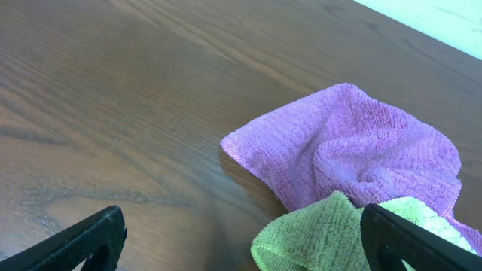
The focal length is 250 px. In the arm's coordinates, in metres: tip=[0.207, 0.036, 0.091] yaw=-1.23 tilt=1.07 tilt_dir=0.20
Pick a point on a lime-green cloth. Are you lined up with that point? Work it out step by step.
Lime-green cloth: at (310, 240)
Where the gripper would land if it went straight down: (204, 263)
Offset right in the picture ~ 0.054 m
Offset up in the picture ~ 0.006 m
Picture right, in the arm's axes = (cos(yaw), sin(yaw)) = (cos(-1.23), sin(-1.23)) = (0.334, -0.942)
Picture up, in the arm's axes = (-sin(yaw), cos(yaw)) = (0.942, 0.334)
Move = offset right * picture right + offset up * picture up = 0.054 * (0.334, -0.942) + 0.006 * (0.942, 0.334) = (0.024, -0.049) m
Target = tip + move = (0.207, 0.036) + (0.024, -0.049) = (0.231, -0.013) m
Distance to move = sqrt(0.024**2 + (-0.049)**2) = 0.055 m
Lined up (within 0.02 m)? 0.055 >= 0.02, so no
